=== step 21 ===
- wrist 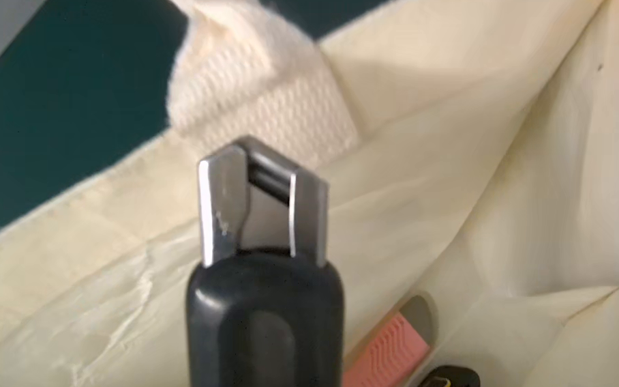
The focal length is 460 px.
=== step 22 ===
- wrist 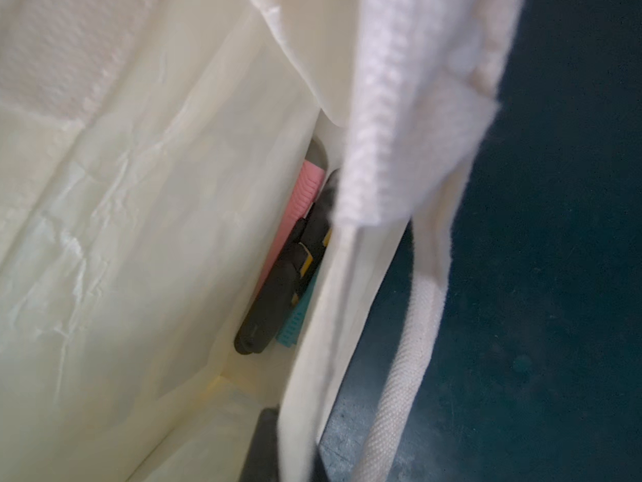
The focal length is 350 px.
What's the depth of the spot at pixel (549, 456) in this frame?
30.3 cm

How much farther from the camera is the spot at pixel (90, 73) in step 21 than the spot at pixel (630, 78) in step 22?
19.7 cm

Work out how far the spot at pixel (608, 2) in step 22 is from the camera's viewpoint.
31.8 cm

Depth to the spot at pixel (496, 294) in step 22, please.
31.8 cm

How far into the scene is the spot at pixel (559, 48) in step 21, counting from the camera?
12.3 cm

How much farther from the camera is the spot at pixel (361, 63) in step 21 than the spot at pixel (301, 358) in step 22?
2.1 cm

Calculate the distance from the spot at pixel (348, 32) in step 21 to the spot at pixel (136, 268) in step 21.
8.9 cm

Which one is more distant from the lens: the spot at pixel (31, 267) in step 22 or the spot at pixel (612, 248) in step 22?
the spot at pixel (612, 248) in step 22

